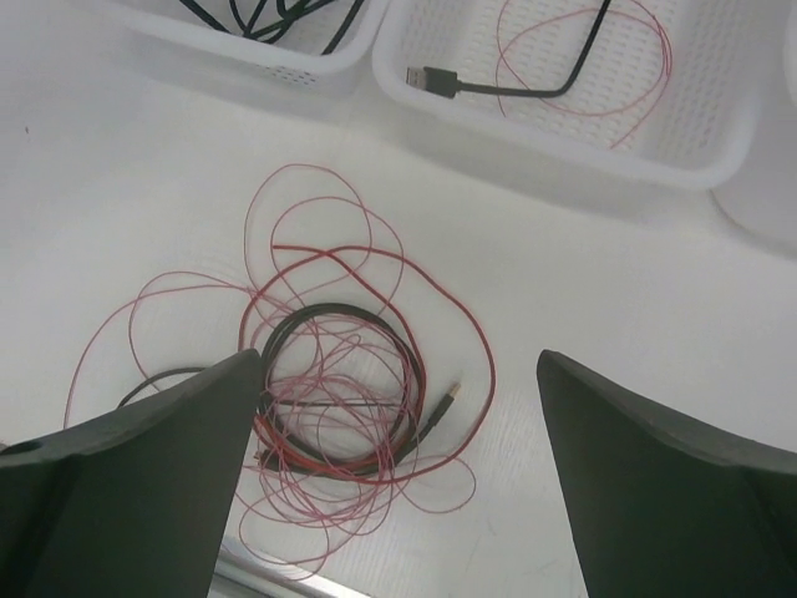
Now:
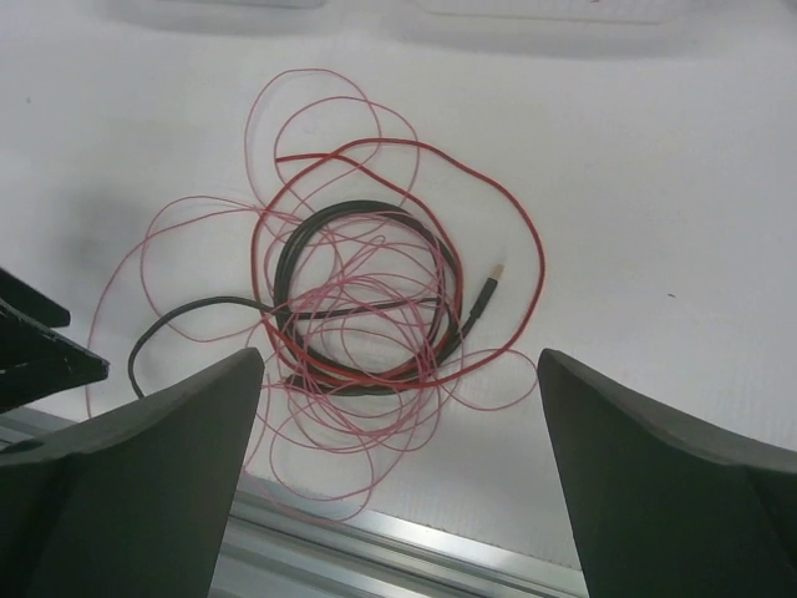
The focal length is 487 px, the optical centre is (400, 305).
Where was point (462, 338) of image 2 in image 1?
[418, 442]
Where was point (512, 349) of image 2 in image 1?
[458, 458]
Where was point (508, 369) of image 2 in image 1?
[453, 476]
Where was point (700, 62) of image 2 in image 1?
[645, 235]
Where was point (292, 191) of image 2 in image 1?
[284, 279]
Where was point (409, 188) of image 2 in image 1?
[389, 298]
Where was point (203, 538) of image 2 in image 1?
on the gripper
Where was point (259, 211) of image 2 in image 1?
[252, 293]
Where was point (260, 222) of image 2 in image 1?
[252, 304]
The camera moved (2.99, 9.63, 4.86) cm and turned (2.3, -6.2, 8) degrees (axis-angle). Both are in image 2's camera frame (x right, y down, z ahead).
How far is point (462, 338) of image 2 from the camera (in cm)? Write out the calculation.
Same point in image 1: (418, 442)
Lens distortion: small
Corrected for the turn = (418, 442) rotated by (-2.3, 6.2, -8) degrees = (492, 457)
Parallax in y = 457 − 338 = 119 px
Pixels from centre = 457 − 305 = 152 px
Depth = (focal length × move down − pixels from centre × move ahead) ÷ parallax = (487 × 9.63 − 152 × 4.86) ÷ 119 = (4689.81 − 738.72) ÷ 119 = 3951.09 ÷ 119 = 33.2 cm
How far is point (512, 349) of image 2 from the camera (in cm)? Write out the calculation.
Same point in image 1: (458, 458)
Lens distortion: small
Corrected for the turn = (458, 458) rotated by (-2.3, 6.2, -8) degrees = (536, 470)
Parallax in y = 470 − 349 = 121 px
Pixels from centre = 470 − 305 = 165 px
Depth = (focal length × move down − pixels from centre × move ahead) ÷ parallax = (487 × 9.63 − 165 × 4.86) ÷ 121 = (4689.81 − 801.9) ÷ 121 = 3887.91 ÷ 121 = 32.1 cm
